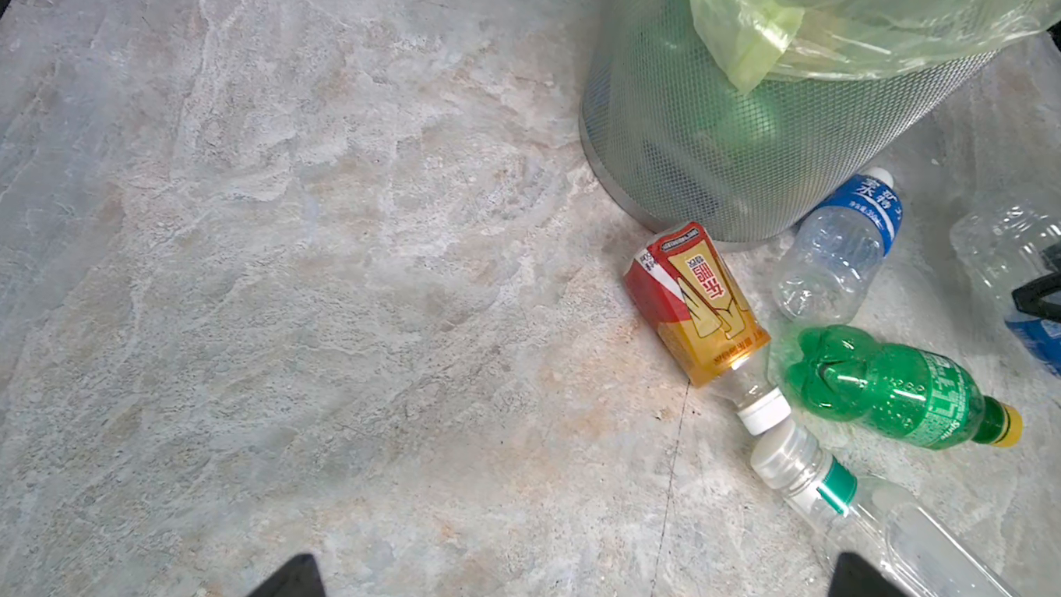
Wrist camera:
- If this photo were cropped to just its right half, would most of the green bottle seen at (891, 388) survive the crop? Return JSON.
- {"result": "yes"}
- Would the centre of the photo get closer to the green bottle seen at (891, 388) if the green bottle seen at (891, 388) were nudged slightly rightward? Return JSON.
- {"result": "no"}
